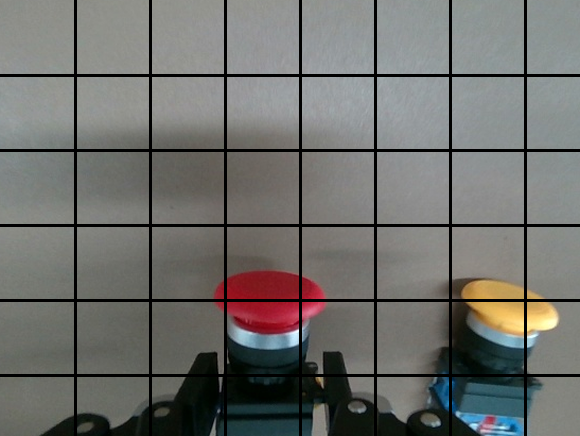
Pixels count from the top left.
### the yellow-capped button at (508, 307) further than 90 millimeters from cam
Yes.

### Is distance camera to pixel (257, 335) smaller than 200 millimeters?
Yes.

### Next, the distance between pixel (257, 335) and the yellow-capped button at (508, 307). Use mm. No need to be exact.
108 millimeters.

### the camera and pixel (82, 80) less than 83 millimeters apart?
No.

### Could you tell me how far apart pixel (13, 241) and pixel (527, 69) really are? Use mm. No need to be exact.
234 millimeters.

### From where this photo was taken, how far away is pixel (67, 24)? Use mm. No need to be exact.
163 millimeters.

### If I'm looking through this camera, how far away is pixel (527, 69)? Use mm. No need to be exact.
171 millimeters.

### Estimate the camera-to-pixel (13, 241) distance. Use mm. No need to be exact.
181 millimeters.

